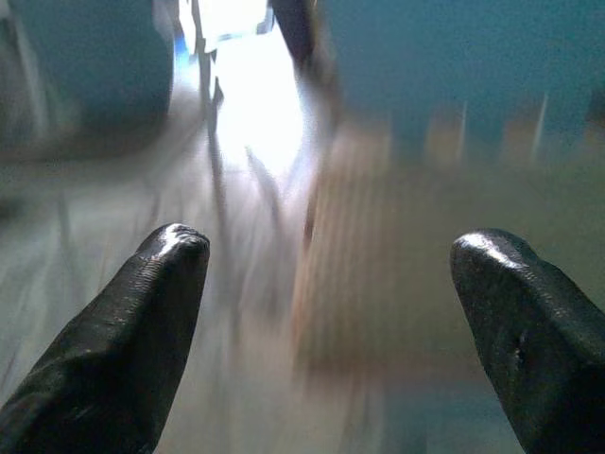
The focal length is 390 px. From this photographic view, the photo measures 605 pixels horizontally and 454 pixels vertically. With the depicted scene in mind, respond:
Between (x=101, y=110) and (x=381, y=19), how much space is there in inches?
24.17

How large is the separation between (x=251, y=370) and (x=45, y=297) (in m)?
0.582

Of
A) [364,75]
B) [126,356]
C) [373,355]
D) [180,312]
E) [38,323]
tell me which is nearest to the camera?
[126,356]

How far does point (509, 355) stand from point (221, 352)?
0.780 metres

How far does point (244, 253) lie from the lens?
0.955m

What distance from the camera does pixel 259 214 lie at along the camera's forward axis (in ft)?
3.438

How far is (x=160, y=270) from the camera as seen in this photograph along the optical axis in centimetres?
7.6

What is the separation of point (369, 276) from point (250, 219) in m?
0.725

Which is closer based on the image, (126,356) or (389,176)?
(126,356)

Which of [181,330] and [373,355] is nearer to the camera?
[181,330]

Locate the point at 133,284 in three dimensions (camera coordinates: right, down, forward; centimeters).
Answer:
(-3.2, 1.0, 7.1)

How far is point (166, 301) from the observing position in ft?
0.242

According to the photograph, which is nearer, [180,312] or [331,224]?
[180,312]

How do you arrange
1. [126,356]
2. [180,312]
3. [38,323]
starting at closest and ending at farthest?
[126,356]
[180,312]
[38,323]

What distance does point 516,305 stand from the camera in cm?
7.4

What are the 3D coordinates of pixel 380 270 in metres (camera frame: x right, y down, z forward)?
(0.066, 0.038, 0.347)

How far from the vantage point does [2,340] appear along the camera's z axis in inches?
34.58

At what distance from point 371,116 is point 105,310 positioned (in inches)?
16.67

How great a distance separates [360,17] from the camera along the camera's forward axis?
394mm

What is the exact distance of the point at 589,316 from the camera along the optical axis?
6.4 cm

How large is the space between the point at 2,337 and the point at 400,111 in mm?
999

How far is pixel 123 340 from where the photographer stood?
0.198 ft

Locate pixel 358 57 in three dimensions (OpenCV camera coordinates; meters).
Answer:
(0.056, -0.184, 0.415)
